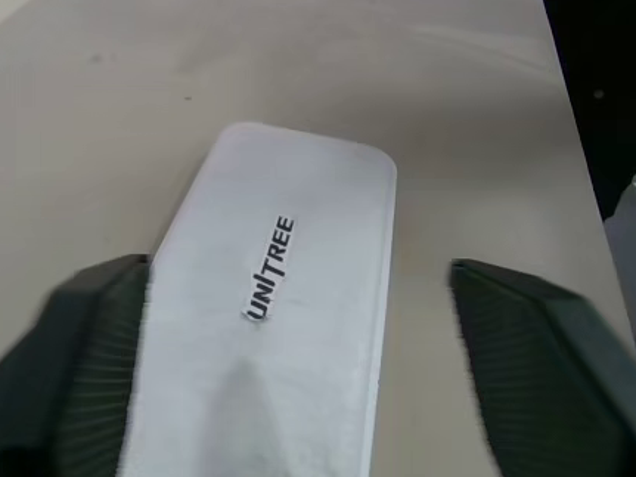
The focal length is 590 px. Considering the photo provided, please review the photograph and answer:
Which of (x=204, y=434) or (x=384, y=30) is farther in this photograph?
(x=384, y=30)

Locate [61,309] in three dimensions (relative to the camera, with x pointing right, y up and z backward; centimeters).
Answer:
(-3.3, -0.9, -7.1)

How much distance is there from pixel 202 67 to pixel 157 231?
14.4 centimetres

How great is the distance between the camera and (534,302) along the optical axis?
7.8 cm

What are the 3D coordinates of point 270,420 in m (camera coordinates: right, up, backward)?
(-0.013, -0.051, -0.163)

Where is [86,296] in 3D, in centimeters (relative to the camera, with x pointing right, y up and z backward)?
(-3.1, -0.8, -7.4)

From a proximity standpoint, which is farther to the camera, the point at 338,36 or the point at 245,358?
the point at 338,36

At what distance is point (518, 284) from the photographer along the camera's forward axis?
0.286 ft

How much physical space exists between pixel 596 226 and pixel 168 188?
20.4cm

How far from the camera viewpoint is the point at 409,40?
1.311 ft

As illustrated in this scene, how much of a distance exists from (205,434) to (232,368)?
2.3 centimetres

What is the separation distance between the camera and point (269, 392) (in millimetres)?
170

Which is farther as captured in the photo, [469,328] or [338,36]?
[338,36]

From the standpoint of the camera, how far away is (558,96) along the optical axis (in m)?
0.373

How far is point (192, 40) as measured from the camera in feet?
1.204

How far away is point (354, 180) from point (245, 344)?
101mm

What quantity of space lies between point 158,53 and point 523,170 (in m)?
0.222

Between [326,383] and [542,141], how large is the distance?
22.3 cm

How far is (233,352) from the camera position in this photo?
0.179m

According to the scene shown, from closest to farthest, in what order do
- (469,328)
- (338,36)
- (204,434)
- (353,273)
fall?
(469,328)
(204,434)
(353,273)
(338,36)

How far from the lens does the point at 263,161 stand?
25.4 centimetres

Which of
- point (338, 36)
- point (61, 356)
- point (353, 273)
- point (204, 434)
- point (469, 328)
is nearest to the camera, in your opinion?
point (61, 356)

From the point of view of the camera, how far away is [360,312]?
200 mm
